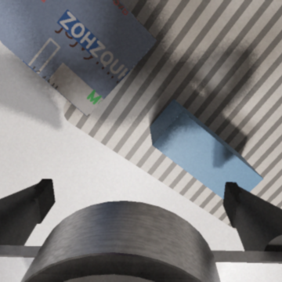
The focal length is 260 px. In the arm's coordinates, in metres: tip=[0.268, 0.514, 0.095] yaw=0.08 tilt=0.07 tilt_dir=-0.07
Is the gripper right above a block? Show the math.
Block: pixel (201, 150)
Going straight down, the gripper lands at: (138, 150)
Error right in the image ≈ 0.042 m
Error up in the image ≈ 0.017 m
Image right, in the arm's axes = (cos(yaw), sin(yaw)) = (cos(0.08), sin(0.08)) = (0.997, 0.080)
Image up, in the arm's axes = (-sin(yaw), cos(yaw)) = (-0.080, 0.997)
Move = error right × image right + error up × image up = 0.042 × (0.997, 0.080) + 0.017 × (-0.080, 0.997) = (0.041, 0.020) m
New position = tip + move = (0.268, 0.514) + (0.041, 0.020) = (0.309, 0.534) m
Distance to move = √(0.041² + 0.020²) = 0.046 m
Lined up (within 0.02 m)? 0.046 ≥ 0.02, so no
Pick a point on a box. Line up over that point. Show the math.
Box: pixel (68, 41)
Going straight down, the gripper lands at: (138, 150)
Error right in the image ≈ -0.043 m
Error up in the image ≈ 0.086 m
Image right, in the arm's axes = (cos(yaw), sin(yaw)) = (cos(0.08), sin(0.08)) = (0.997, 0.080)
Image up, in the arm's axes = (-sin(yaw), cos(yaw)) = (-0.080, 0.997)
Move = error right × image right + error up × image up = -0.043 × (0.997, 0.080) + 0.086 × (-0.080, 0.997) = (-0.050, 0.082) m
New position = tip + move = (0.268, 0.514) + (-0.050, 0.082) = (0.218, 0.596) m
Distance to move = √((-0.050)² + 0.082²) = 0.096 m
Lined up before the move (within 0.02 m)? 0.096 ≥ 0.02, so no
